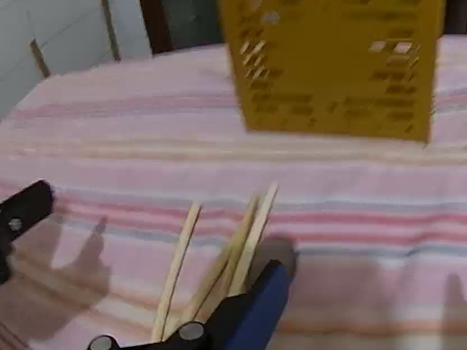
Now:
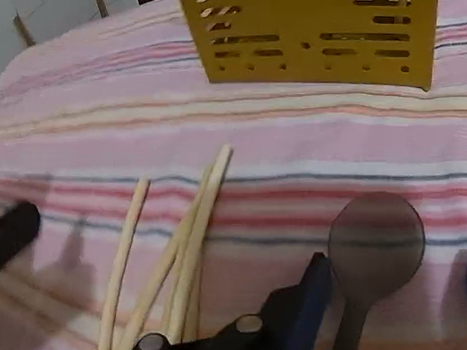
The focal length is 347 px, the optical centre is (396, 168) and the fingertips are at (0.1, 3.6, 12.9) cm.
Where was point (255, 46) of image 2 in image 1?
[290, 105]
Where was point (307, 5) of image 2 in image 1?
[335, 76]
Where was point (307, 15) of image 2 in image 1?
[334, 84]
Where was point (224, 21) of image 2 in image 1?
[265, 82]
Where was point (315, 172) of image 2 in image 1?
[341, 204]
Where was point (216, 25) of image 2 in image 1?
[258, 85]
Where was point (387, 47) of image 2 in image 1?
[395, 112]
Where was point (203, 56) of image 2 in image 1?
[244, 108]
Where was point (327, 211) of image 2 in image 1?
[351, 231]
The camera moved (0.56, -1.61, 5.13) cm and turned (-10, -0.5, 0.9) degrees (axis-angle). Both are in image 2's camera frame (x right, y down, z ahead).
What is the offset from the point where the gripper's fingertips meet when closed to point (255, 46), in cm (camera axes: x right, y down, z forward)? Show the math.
In image 1: (290, 105)
Lens distortion: too large to triangulate
Estimated depth ≈ 18.5 cm
Right of the camera ≈ -8.4 cm
Down from the camera ≈ -7.2 cm
From the fingertips = (right, down, depth) - fingertips = (-8.4, -7.2, 18.5) - (0.1, 3.6, 12.9) = (-8.5, -10.8, 5.6) cm
Would closing now pinch that exact spot? no
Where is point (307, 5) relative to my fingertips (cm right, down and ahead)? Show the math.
In image 1: (335, 76)
Lens distortion: too large to triangulate
Estimated depth ≈ 16.4 cm
Right of the camera ≈ -4.7 cm
Down from the camera ≈ -8.6 cm
From the fingertips = (right, down, depth) - fingertips = (-4.7, -8.6, 16.4) - (0.1, 3.6, 12.9) = (-4.8, -12.2, 3.5) cm
Would closing now pinch that exact spot? no
